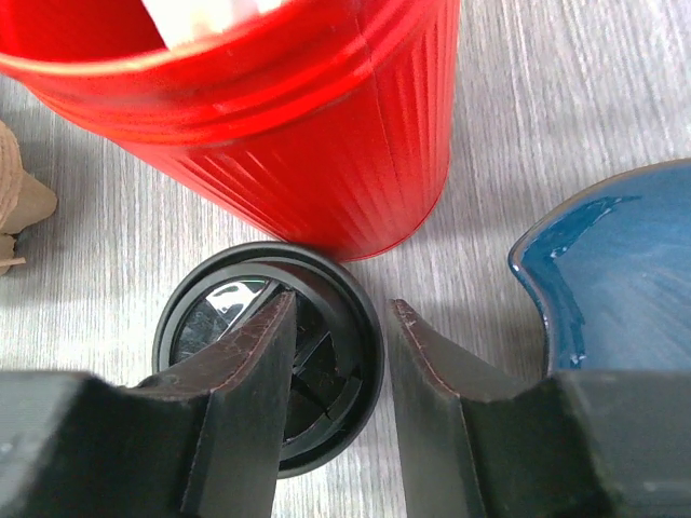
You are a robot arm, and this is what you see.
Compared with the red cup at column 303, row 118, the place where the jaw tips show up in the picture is lower.
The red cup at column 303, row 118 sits 85 mm from the gripper's fingertips.
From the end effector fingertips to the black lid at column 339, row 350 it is 14 mm.
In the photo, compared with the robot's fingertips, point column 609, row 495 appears lower.
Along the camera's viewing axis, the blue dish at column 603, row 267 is 163 mm out.
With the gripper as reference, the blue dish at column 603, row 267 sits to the right.
